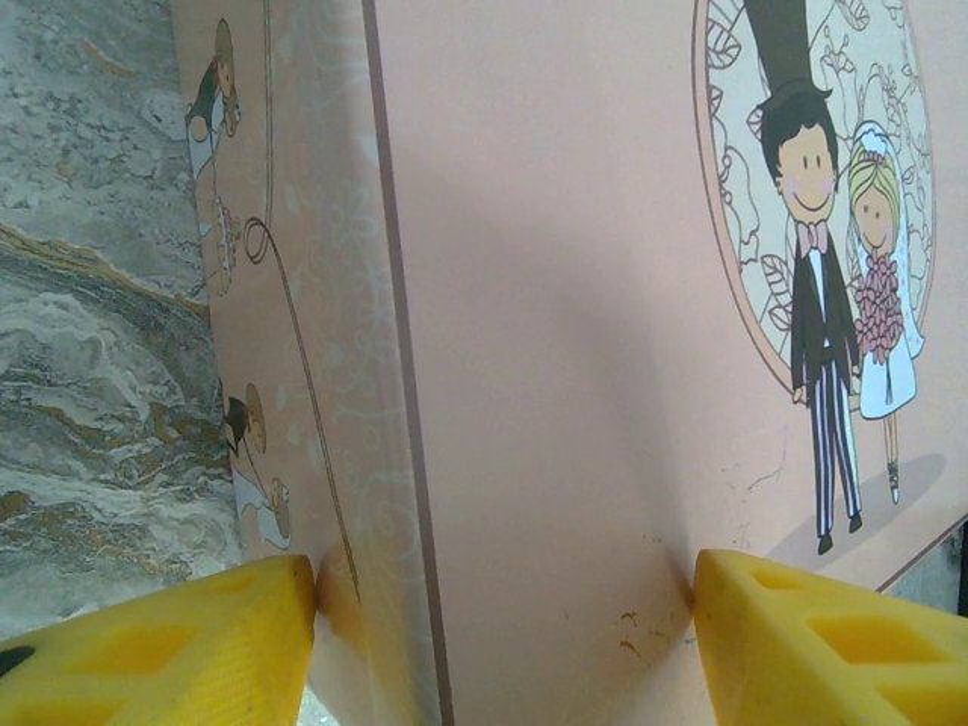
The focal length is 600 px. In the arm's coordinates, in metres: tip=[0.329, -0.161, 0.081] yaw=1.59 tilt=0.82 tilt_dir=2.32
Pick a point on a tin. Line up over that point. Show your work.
Tin: pixel (575, 377)
Where the gripper would land: (499, 587)
Offset right in the image ≈ -0.001 m
Offset up in the image ≈ 0.032 m
Image right, in the arm's axes = (cos(yaw), sin(yaw)) = (cos(1.59), sin(1.59)) = (-0.019, 1.000)
Image up, in the arm's axes = (-sin(yaw), cos(yaw)) = (-1.000, -0.019)
Move = offset right × image right + offset up × image up = -0.001 × (-0.019, 1.000) + 0.032 × (-1.000, -0.019) = (-0.032, -0.002) m
Target = tip + move = (0.329, -0.161) + (-0.032, -0.002) = (0.297, -0.163) m
Distance to move = √((-0.032)² + (-0.002)²) = 0.032 m
Lined up already (within 0.02 m)? 0.032 ≥ 0.02, so no
